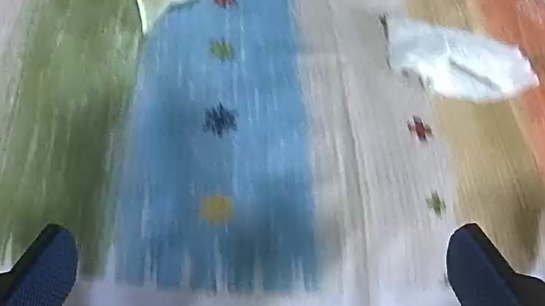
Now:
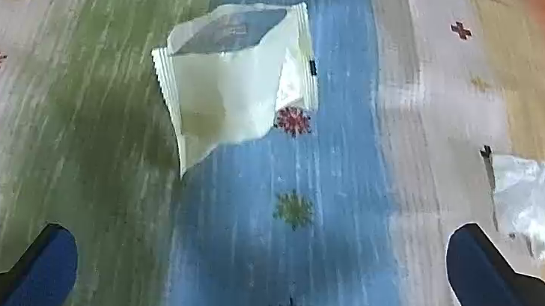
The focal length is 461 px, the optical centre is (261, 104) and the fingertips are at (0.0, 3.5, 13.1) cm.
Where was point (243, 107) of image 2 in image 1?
out of view
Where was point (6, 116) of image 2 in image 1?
[22, 12]
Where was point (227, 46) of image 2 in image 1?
out of view
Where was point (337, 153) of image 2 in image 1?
[257, 17]
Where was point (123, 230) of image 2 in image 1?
[105, 69]
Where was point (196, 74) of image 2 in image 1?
out of view
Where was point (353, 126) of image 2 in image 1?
[271, 1]
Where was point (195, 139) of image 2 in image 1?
[150, 5]
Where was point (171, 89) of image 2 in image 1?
out of view
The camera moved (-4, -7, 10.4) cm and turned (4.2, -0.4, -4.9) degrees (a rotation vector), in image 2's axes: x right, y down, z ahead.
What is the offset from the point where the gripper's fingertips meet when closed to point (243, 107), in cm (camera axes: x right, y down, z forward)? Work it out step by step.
Match in image 1: out of view, so can't triangulate
Estimated depth: about 20.9 cm
Right of the camera = (x - centre x) * depth / focal length = (243 - 261) * 20.9 / 461 = -0.8 cm
Down from the camera = (y - centre y) * depth / focal length = (107 - 104) * 20.9 / 461 = 0.1 cm
From the fingertips = (right, down, depth) - fingertips = (-0.8, 0.1, 20.9) - (0.0, 3.5, 13.1) = (-0.8, -3.4, 7.8) cm
Between the fingers? no
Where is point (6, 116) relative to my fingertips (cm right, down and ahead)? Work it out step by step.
Match in image 1: (22, 12)
Lens distortion: too large to triangulate
Estimated depth: about 22.3 cm
Right of the camera: about -13.9 cm
Down from the camera: about 0.6 cm
From the fingertips = (right, down, depth) - fingertips = (-13.9, 0.6, 22.3) - (0.0, 3.5, 13.1) = (-13.9, -2.9, 9.2) cm
Between the fingers? no
